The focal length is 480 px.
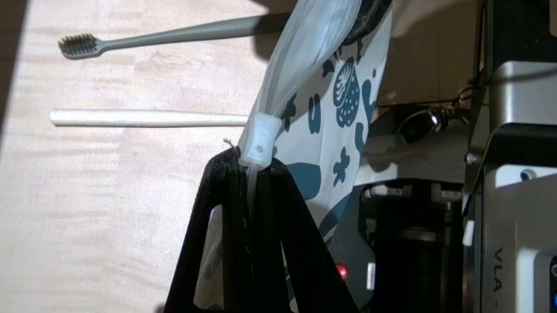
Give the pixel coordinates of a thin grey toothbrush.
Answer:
(173, 37)

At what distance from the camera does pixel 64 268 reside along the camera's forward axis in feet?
0.88

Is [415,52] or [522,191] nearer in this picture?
[522,191]

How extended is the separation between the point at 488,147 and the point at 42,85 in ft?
1.14

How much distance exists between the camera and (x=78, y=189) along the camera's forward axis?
0.916 ft

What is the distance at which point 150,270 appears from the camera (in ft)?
0.90

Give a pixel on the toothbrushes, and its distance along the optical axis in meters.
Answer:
[82, 46], 0.287 meters

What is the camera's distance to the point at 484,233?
410 millimetres

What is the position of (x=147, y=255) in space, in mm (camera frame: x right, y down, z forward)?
(-78, 58, 275)

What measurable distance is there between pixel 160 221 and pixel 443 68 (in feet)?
3.13

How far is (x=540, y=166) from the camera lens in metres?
0.41

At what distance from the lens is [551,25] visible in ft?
1.43

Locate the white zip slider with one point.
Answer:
(263,138)

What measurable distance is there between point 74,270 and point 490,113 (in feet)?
1.12

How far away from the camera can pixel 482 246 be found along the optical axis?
414mm

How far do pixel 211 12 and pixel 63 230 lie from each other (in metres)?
0.17

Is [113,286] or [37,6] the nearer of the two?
[113,286]

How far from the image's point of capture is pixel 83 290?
266 millimetres

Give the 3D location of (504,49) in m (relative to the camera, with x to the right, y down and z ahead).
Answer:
(0.180, -0.086, 0.428)

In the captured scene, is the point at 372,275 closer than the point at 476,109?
No

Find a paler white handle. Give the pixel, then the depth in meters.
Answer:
[147,119], 0.286 meters
